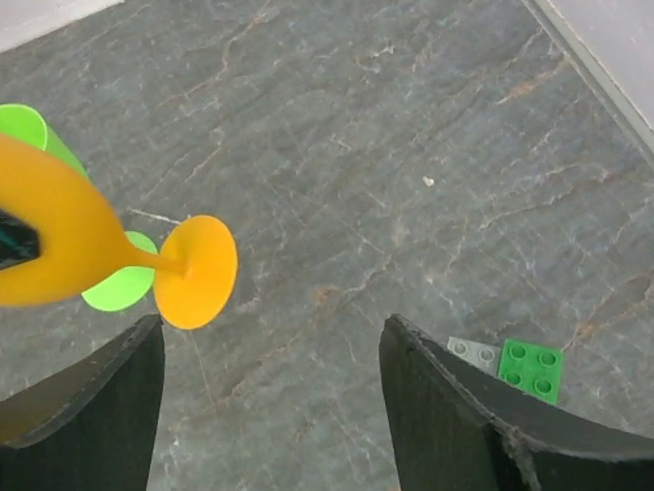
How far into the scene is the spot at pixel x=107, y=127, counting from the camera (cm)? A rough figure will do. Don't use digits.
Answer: Fifty-five centimetres
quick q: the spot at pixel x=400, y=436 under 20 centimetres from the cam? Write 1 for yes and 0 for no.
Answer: 1
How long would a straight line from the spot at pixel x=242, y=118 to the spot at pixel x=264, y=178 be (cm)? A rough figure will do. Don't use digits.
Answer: Seven centimetres
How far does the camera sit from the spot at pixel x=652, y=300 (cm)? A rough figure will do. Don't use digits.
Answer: Thirty-nine centimetres
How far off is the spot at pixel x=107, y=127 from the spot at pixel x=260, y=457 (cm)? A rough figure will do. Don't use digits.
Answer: Thirty-six centimetres
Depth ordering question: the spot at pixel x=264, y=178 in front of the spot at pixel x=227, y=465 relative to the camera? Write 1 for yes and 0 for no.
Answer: 0
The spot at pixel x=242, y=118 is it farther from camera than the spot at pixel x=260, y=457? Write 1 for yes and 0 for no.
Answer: 1
